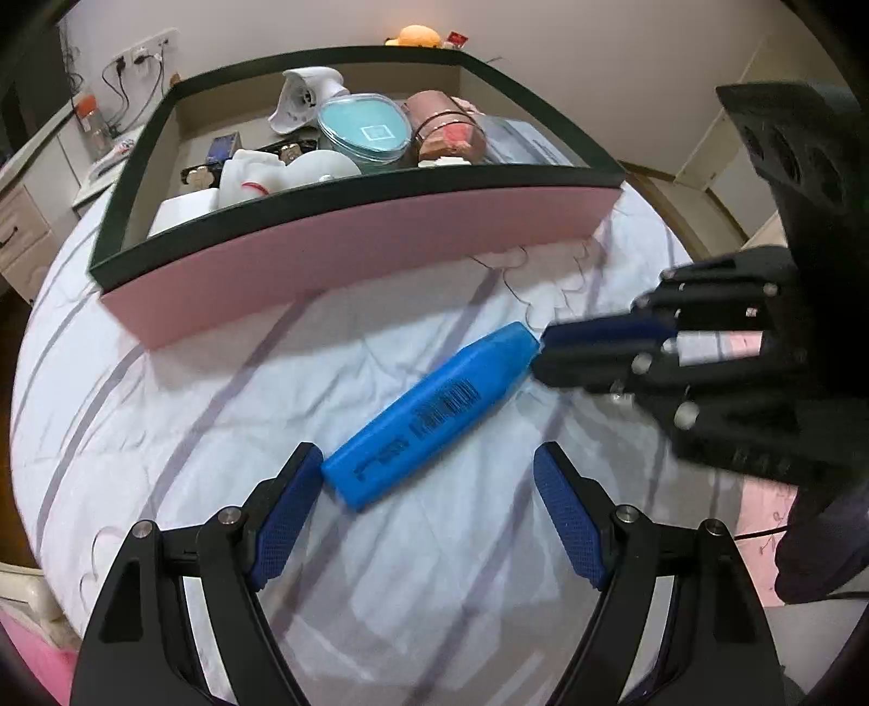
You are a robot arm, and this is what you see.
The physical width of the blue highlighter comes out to 25 mm.
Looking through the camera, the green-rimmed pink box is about 110 mm away.
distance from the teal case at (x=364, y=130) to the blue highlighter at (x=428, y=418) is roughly 158 mm
